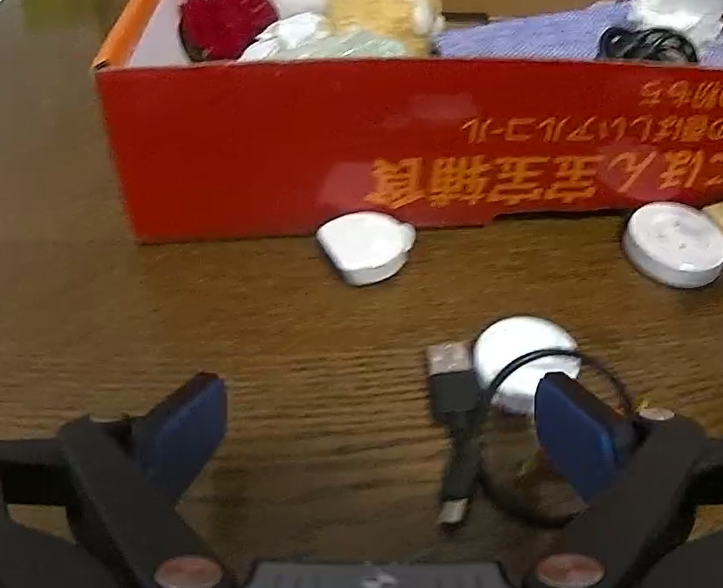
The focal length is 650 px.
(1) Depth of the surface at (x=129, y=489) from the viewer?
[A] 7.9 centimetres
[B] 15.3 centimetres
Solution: [A] 7.9 centimetres
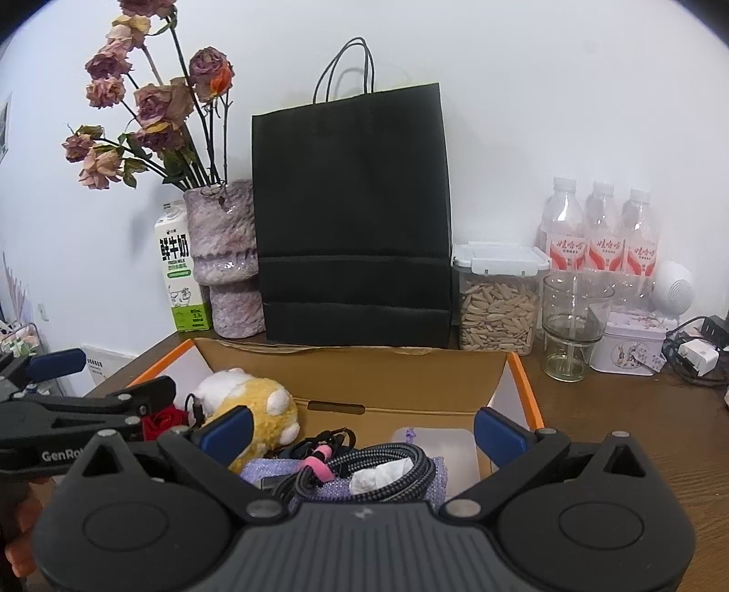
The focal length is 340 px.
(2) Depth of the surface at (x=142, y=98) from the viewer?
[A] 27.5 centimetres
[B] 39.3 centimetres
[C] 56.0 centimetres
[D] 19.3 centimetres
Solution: [A] 27.5 centimetres
